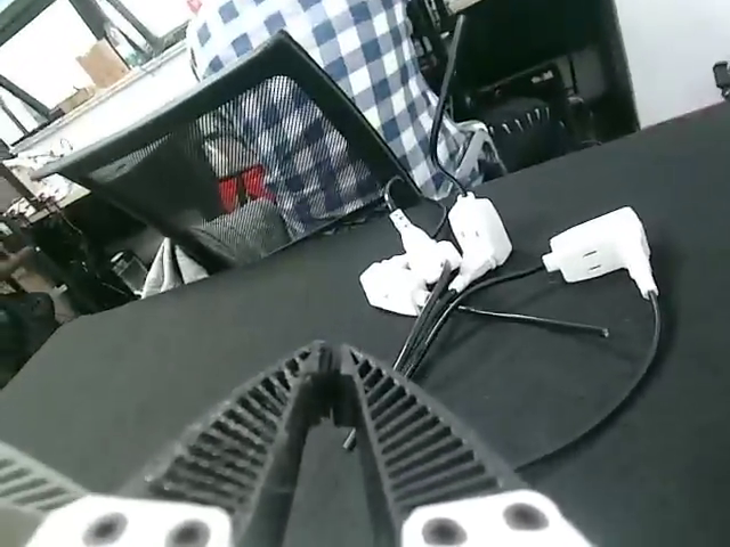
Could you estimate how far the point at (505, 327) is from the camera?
I'd say 0.315 m.
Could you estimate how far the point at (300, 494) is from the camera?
I'd say 0.301 m.
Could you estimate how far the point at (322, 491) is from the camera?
I'd say 0.294 m.
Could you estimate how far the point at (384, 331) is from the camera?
I'd say 0.370 m.
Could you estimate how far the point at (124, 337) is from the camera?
I'd say 0.601 m.
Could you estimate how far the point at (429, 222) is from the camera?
I'd say 0.449 m.
